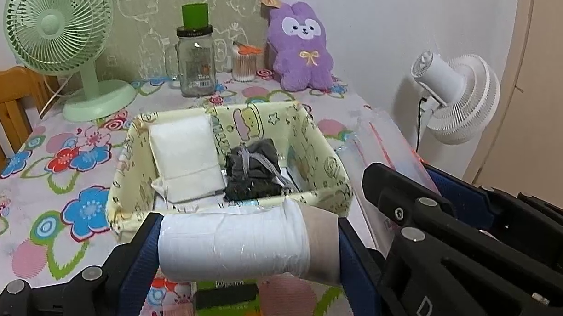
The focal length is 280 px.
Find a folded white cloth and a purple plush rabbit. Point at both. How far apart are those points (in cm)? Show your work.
Folded white cloth: pixel (186, 154), depth ≈ 29.3 cm
Purple plush rabbit: pixel (302, 48), depth ≈ 56.1 cm
Difference across the image ≈ 27.7 cm
Depth difference = 56.1 − 29.3 = 26.8 cm
Straight-line distance = √(difference across the image² + depth difference²) = √(27.7² + 26.8²) = 38.5 cm
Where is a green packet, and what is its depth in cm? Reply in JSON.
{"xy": [227, 310], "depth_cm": 19.0}
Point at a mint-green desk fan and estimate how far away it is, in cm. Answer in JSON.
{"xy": [59, 30], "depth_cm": 35.5}
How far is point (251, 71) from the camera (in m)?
0.624
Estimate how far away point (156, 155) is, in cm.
29.3
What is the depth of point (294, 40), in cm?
56.3
